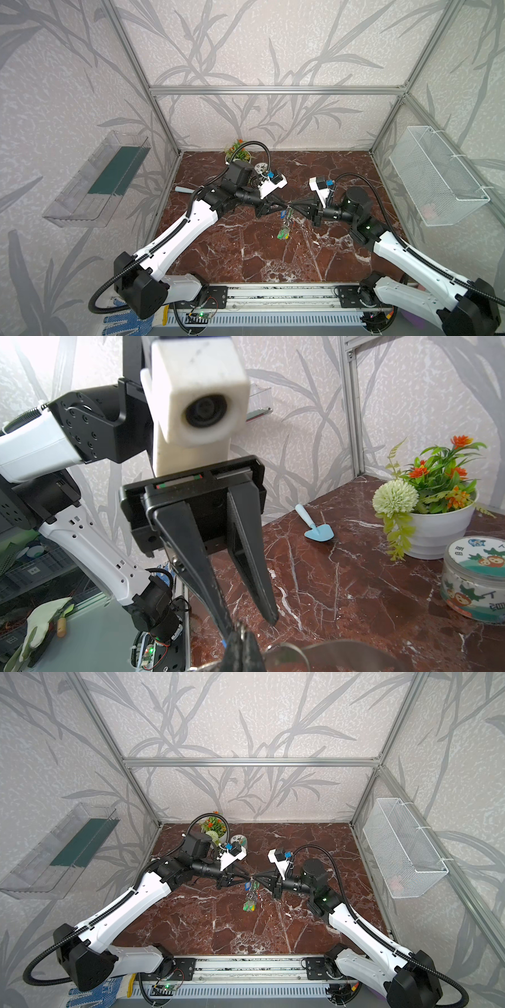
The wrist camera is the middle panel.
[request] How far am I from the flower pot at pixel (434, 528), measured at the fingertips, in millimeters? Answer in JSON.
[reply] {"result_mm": 428}
